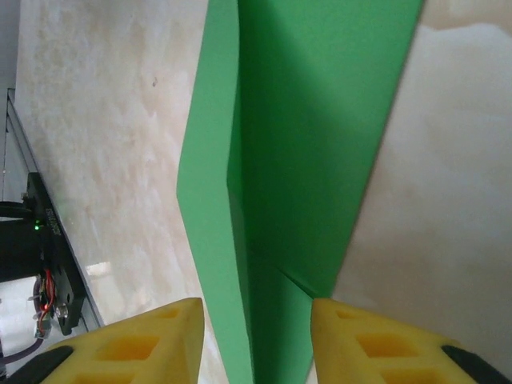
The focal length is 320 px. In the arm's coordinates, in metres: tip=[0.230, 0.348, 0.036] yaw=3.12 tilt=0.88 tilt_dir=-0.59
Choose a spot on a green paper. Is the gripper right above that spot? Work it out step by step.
Green paper: pixel (304, 136)
Spot straight below the gripper: (308, 294)
Error right in the picture ≈ 0.000 m
Error up in the picture ≈ 0.056 m
Picture right, in the arm's axes = (cos(yaw), sin(yaw)) = (cos(3.12), sin(3.12)) = (-1.000, 0.022)
Picture up, in the arm's axes = (-sin(yaw), cos(yaw)) = (-0.022, -1.000)
Move = error right × picture right + error up × picture up = 0.000 × (-1.000, 0.022) + 0.056 × (-0.022, -1.000) = (-0.001, -0.056) m
Goal = tip + move = (0.230, 0.348) + (-0.001, -0.056) = (0.229, 0.292) m
Distance to move = √((-0.001)² + (-0.056)²) = 0.056 m
Lined up (within 0.02 m)? 0.056 ≥ 0.02, so no
